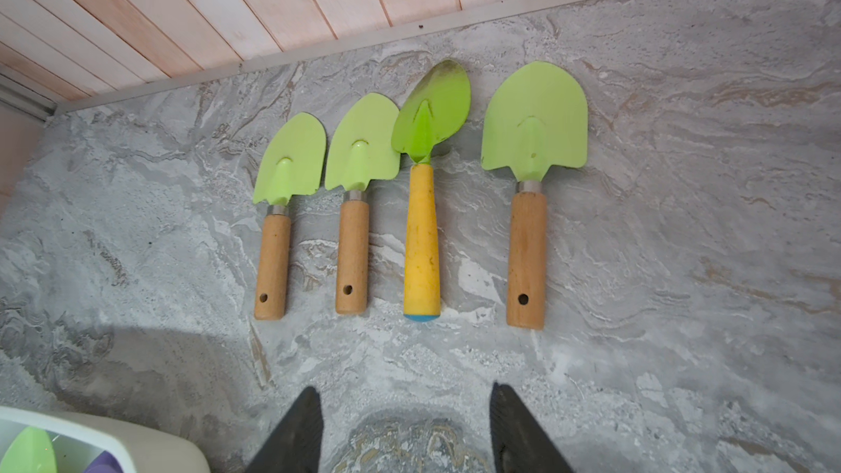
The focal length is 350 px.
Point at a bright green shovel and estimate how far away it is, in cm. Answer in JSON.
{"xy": [536, 114], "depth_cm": 25.5}
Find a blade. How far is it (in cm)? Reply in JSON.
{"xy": [289, 177], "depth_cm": 31.2}
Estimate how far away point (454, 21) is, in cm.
34.6
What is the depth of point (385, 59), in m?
0.34
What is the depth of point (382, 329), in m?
0.26
